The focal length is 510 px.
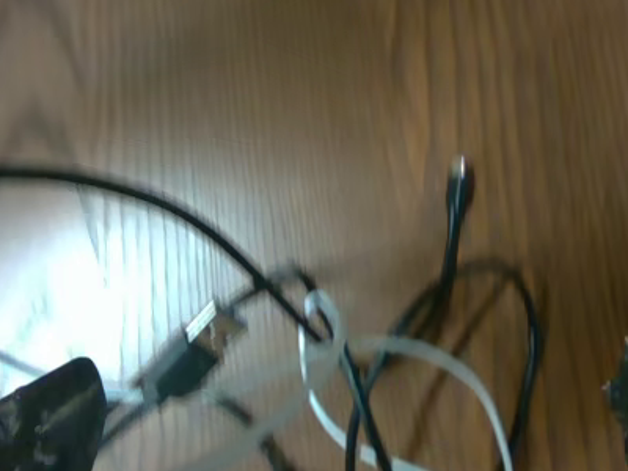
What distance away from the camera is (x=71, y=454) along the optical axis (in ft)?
0.295

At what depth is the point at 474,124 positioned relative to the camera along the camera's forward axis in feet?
0.906

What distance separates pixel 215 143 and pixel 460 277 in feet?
0.511

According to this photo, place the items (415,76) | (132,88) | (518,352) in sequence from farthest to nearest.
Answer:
(132,88), (415,76), (518,352)

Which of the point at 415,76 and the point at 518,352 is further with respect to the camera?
the point at 415,76

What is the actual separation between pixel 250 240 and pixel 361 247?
2.43 inches

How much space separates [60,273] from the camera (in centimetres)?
29.7

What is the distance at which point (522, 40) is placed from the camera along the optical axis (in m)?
0.278

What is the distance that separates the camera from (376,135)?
0.282 m

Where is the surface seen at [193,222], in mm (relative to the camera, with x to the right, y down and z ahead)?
(-67, -8, 290)

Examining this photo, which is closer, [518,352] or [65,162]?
[518,352]

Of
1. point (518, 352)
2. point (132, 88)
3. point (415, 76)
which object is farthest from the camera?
point (132, 88)

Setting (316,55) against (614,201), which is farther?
(316,55)

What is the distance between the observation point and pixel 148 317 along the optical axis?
28.8 centimetres

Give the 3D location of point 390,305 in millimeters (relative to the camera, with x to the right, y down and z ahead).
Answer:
(41, 37, 272)

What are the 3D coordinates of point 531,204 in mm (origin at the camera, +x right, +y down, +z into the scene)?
(117, -17, 268)

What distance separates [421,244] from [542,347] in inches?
3.24

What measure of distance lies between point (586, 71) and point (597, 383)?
0.554 feet

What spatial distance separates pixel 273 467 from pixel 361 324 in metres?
0.087

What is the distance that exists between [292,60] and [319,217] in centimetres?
9.4

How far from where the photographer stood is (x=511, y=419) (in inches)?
10.18

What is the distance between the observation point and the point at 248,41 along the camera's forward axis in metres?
0.298

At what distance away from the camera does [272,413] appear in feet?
0.900
